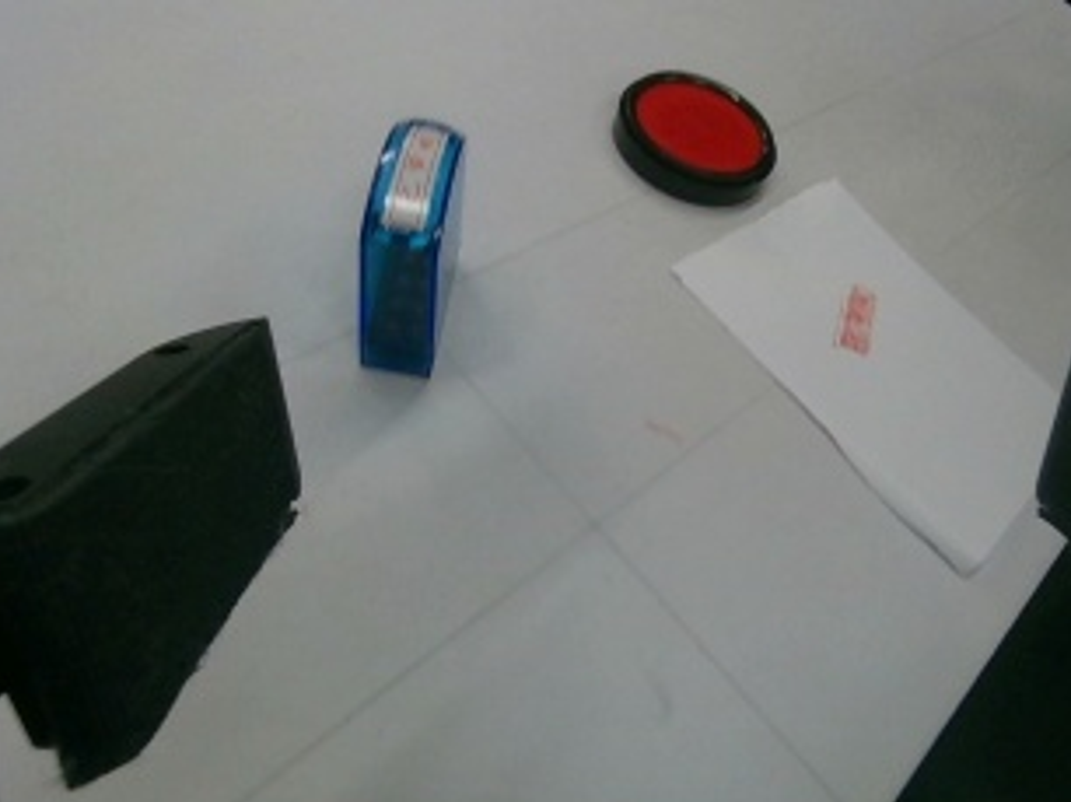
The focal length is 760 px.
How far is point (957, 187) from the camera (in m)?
0.37
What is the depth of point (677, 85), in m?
0.32
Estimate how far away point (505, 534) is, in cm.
20.7
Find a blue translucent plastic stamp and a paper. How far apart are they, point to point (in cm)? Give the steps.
Blue translucent plastic stamp: at (411, 218), depth ≈ 18.5 cm
Paper: at (918, 390), depth ≈ 28.4 cm
Difference across the image ≈ 16.7 cm
Depth difference = 28.4 - 18.5 = 9.9 cm
Total distance = √(difference across the image² + depth difference²) = √(16.7² + 9.9²) = 19.4 cm
